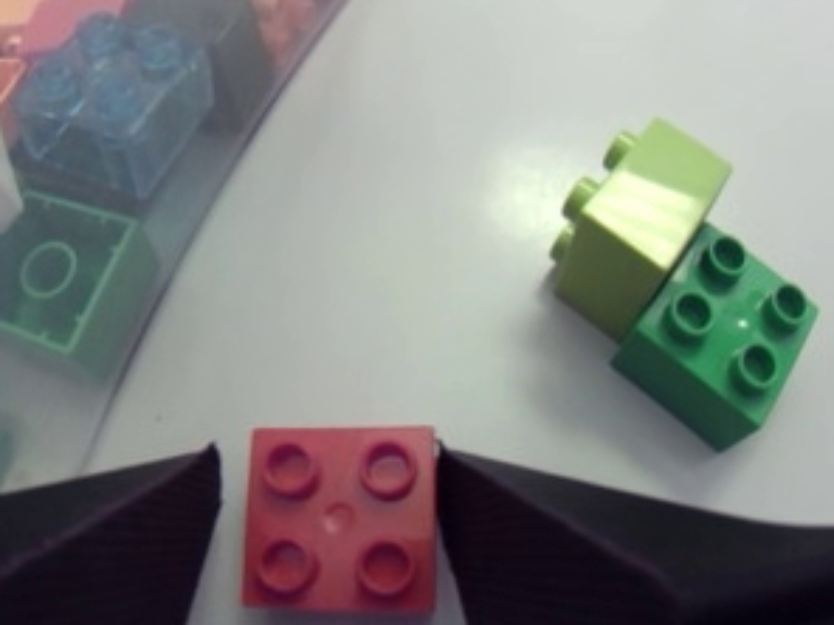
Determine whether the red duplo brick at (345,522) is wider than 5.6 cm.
No

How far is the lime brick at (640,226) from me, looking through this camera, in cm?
Roughly 10.1 cm

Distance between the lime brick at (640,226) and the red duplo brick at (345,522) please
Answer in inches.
Roughly 2.8 in

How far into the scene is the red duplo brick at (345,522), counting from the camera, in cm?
Roughly 10.1 cm

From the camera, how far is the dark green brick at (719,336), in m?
Roughly 0.101 m

